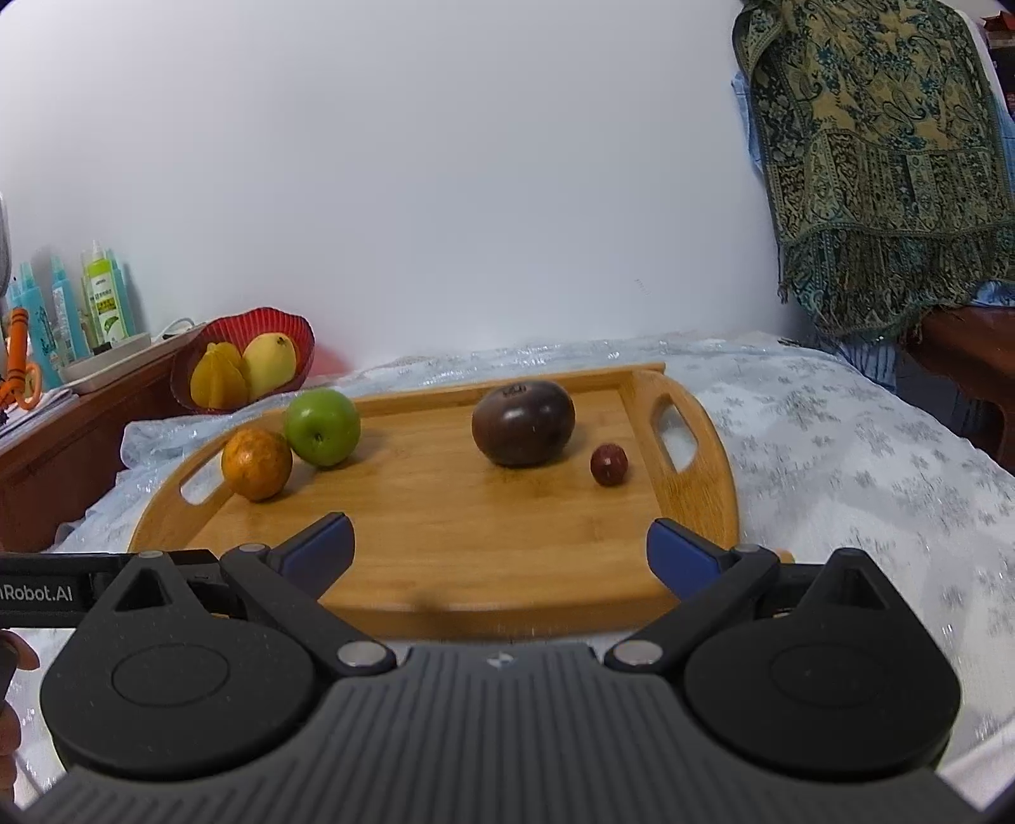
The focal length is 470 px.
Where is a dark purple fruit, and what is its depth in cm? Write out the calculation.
Pixel: (523, 424)
Endpoints: (472, 428), (574, 419)
Span in the image = √((574 − 472)² + (428 − 419)²) = 102 px
Physical span ≈ 6.6 cm
Depth = focal length × physical span ÷ span in the image = 470 × 6.6 ÷ 102 = 30.4 cm
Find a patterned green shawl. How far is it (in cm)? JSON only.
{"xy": [872, 161], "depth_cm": 46.1}
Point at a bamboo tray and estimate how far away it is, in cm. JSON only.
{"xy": [467, 547], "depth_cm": 23.8}
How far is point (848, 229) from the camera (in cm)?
46.2
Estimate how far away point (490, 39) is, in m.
0.549
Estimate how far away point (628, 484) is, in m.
0.267
